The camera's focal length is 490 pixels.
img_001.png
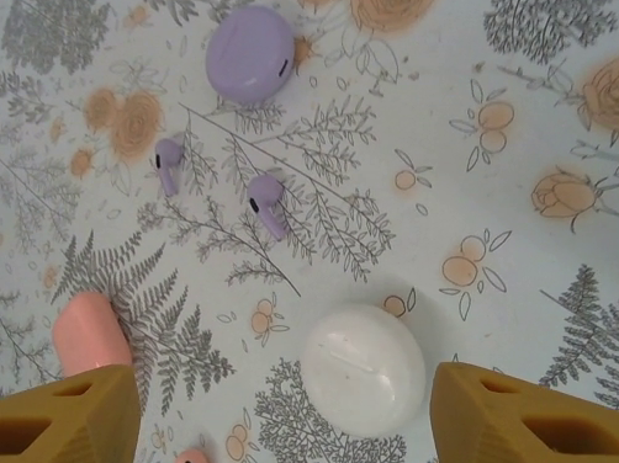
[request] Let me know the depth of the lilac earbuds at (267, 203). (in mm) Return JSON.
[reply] {"answer_mm": 229}
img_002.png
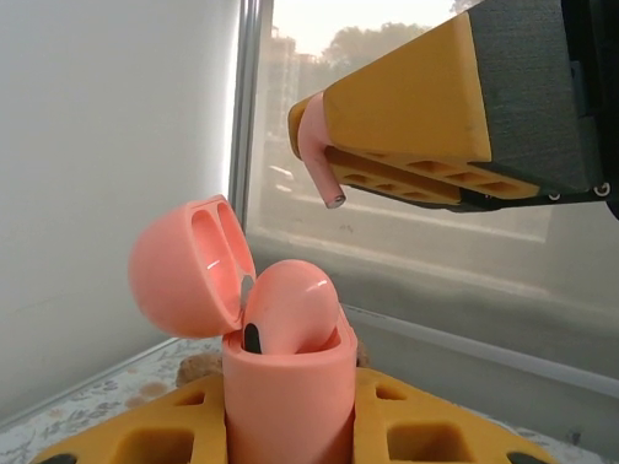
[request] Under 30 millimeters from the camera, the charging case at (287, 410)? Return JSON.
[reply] {"answer": false}
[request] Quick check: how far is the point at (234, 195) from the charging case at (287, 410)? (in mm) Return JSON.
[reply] {"answer_mm": 910}
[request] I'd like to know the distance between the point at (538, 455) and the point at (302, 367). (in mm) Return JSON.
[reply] {"answer_mm": 32}
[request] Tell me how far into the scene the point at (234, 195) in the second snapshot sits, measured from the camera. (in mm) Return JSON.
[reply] {"answer_mm": 961}
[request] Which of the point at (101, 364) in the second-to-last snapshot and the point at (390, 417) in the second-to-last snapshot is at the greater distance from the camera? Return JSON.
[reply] {"answer": "point at (101, 364) in the second-to-last snapshot"}
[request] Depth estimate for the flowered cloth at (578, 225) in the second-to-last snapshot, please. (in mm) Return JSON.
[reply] {"answer_mm": 171}
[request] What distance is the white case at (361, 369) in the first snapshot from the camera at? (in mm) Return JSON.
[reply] {"answer_mm": 183}
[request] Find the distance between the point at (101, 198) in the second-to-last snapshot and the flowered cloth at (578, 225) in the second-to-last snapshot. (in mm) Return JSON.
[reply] {"answer_mm": 262}
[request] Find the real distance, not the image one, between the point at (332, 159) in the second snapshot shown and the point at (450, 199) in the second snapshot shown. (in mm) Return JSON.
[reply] {"answer_mm": 47}
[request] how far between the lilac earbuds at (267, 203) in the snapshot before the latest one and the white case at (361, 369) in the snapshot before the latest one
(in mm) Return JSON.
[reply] {"answer_mm": 88}
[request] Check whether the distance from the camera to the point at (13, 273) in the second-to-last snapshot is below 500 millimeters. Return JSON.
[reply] {"answer": true}
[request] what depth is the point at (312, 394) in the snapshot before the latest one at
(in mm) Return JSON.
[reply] {"answer_mm": 193}
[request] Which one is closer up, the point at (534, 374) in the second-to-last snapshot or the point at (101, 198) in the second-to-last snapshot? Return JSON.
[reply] {"answer": "point at (534, 374) in the second-to-last snapshot"}
